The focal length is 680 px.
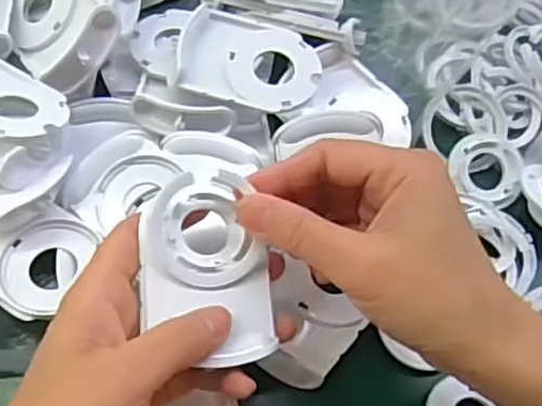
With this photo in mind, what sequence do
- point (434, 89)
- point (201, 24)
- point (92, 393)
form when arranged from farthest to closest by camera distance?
point (434, 89), point (201, 24), point (92, 393)

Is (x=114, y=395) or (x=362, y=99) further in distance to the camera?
(x=362, y=99)

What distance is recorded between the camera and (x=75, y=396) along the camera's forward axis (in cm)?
23.0

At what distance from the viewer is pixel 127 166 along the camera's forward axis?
1.152 feet

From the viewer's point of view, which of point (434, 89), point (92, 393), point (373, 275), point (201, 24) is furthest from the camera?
point (434, 89)

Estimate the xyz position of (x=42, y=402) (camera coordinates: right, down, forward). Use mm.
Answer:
(-80, 70, 232)

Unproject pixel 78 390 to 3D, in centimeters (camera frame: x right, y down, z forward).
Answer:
(-6.7, 6.5, 23.1)

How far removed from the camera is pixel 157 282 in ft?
0.928

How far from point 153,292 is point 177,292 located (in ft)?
0.035

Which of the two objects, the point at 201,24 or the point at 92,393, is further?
the point at 201,24

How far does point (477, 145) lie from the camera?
1.325ft

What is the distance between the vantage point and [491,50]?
44.1cm

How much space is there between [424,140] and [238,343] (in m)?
0.184

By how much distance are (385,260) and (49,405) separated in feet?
0.434

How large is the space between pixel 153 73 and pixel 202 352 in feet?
0.599

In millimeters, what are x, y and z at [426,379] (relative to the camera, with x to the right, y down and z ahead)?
(74, 85, 338)

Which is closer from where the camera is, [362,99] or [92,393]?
[92,393]

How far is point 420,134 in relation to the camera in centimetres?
40.3

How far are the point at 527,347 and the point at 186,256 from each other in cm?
13.9

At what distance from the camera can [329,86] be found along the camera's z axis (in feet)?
1.335

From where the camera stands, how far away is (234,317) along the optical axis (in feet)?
0.949

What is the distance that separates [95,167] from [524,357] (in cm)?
22.0

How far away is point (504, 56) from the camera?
435mm
